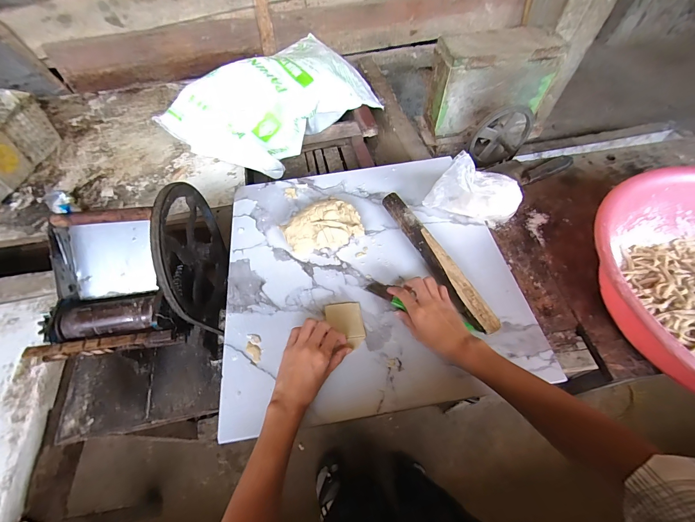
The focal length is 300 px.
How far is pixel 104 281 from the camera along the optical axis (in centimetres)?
55.1

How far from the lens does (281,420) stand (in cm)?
37.1

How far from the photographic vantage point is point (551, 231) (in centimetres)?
58.4

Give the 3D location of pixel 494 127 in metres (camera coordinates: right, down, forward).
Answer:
(0.448, -0.404, 0.923)

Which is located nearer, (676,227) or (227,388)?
(227,388)

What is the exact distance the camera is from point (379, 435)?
1.13 meters

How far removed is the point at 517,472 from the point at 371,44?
1.88 m

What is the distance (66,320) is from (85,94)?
1.27 m

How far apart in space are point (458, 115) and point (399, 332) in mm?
785

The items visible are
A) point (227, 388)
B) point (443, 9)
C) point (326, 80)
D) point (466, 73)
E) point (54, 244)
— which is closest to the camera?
point (227, 388)

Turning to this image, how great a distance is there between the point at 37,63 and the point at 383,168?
1.48 meters

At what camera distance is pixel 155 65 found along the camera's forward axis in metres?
1.26

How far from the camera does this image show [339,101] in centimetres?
105.3

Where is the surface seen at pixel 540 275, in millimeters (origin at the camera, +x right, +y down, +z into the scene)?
(338, 26, 533)

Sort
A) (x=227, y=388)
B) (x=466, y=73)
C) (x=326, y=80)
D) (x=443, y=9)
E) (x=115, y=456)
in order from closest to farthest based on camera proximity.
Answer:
(x=227, y=388) → (x=466, y=73) → (x=326, y=80) → (x=115, y=456) → (x=443, y=9)

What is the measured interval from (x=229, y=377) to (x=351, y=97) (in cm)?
97.1

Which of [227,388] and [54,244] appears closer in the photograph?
[227,388]

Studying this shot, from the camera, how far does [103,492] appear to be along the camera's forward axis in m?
1.08

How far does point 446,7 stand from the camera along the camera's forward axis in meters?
1.41

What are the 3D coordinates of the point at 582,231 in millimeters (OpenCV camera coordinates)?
(450, -57, 582)

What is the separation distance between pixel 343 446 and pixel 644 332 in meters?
1.06

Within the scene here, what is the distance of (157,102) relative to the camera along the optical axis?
1238mm

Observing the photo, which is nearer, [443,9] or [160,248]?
[160,248]
